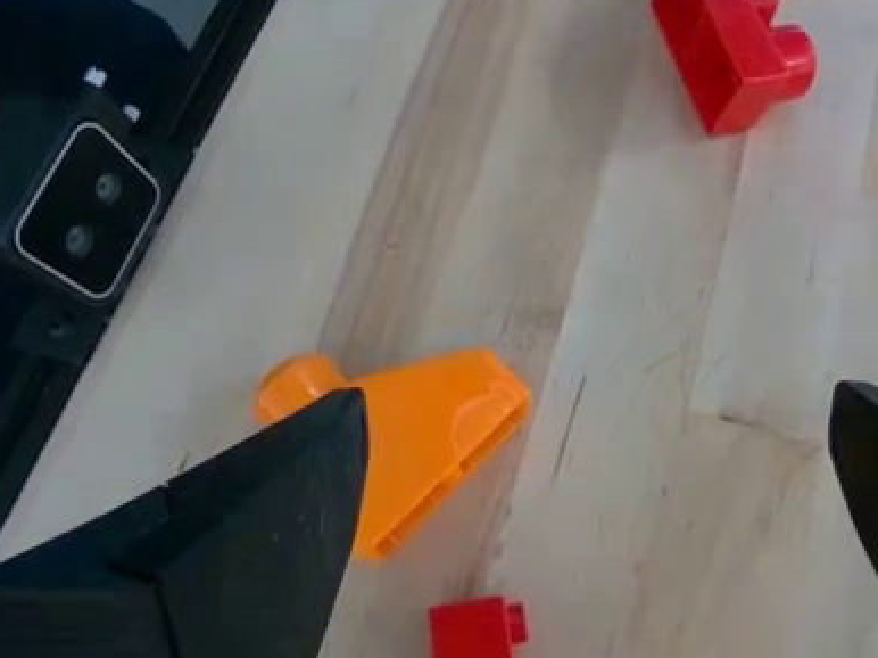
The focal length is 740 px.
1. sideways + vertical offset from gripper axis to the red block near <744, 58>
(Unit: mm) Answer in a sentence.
Jog 56 mm to the right and 45 mm up.
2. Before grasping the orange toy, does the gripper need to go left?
yes
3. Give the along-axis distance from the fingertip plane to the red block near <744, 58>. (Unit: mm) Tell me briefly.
165 mm in the pointing direction.
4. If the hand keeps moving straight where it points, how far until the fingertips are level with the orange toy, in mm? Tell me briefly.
Close to 84 mm.
